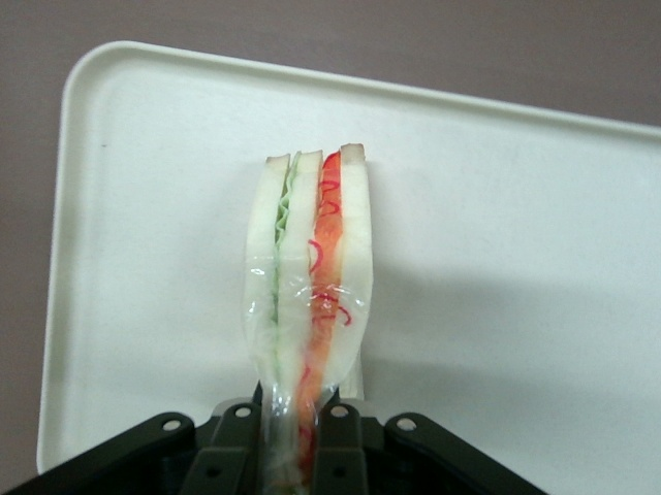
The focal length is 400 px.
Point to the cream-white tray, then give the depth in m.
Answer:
(506,237), 0.211 m

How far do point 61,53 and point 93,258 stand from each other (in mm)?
111

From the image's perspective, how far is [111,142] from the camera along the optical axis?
21.4 cm

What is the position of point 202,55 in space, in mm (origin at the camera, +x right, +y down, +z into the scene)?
(-66, -101, 202)

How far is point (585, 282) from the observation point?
212mm

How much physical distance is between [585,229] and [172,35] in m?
0.239

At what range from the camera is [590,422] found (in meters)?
0.222

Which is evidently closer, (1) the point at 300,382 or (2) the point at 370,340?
(1) the point at 300,382

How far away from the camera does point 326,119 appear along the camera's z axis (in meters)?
0.207

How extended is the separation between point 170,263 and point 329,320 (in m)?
0.123

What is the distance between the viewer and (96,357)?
0.231 metres

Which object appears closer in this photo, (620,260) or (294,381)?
(294,381)

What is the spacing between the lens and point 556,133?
20.3cm

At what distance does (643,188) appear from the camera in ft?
0.672

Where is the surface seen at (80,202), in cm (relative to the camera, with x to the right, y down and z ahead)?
(-13.9, -2.8, 21.8)

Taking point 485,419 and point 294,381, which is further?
point 485,419

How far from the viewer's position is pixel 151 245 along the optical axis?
22.1cm

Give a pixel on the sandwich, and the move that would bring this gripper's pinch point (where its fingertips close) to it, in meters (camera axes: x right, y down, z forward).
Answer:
(307, 270), offset (0.003, -0.046, -0.017)

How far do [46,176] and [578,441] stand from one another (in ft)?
1.092
